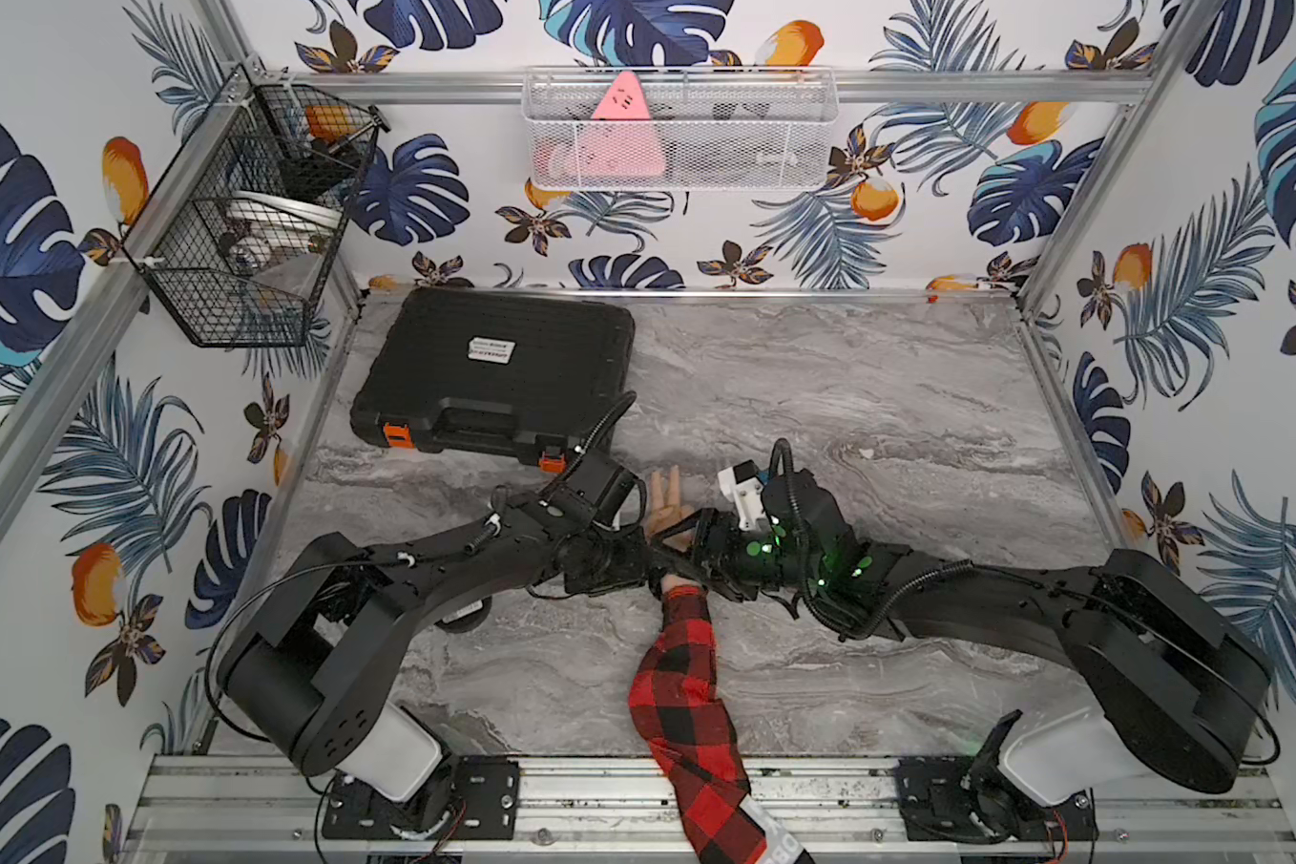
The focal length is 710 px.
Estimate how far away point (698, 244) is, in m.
1.213
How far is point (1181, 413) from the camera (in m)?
0.914
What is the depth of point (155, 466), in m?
0.790
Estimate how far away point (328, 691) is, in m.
0.444
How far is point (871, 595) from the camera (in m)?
0.630
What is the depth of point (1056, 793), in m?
0.609
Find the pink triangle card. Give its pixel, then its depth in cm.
(620, 140), 92.8 cm
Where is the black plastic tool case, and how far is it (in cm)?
(519, 371), 106.7 cm
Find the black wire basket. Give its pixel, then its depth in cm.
(251, 218), 80.7 cm
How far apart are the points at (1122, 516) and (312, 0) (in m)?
1.298
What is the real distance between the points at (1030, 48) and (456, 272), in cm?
93.6
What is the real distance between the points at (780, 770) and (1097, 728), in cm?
37.5
